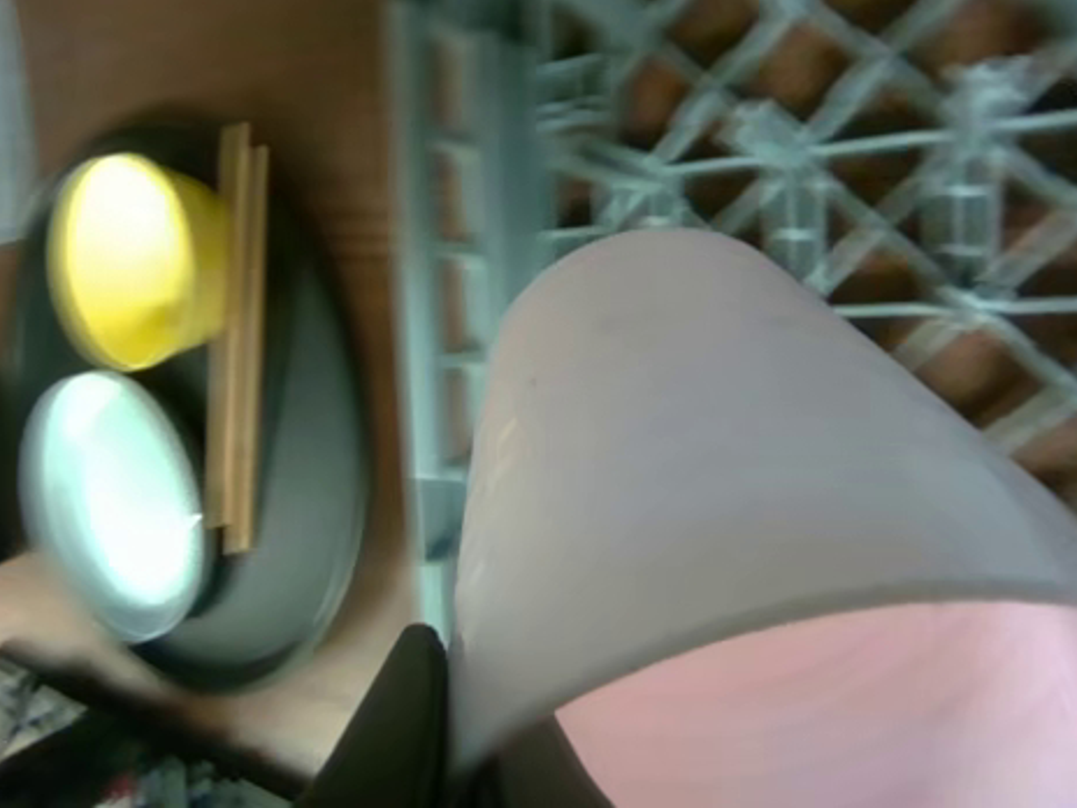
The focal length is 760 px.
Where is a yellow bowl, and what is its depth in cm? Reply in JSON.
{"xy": [140, 254], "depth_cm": 46.7}
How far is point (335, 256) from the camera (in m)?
0.408
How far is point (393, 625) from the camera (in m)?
0.415
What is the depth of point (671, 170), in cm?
28.9
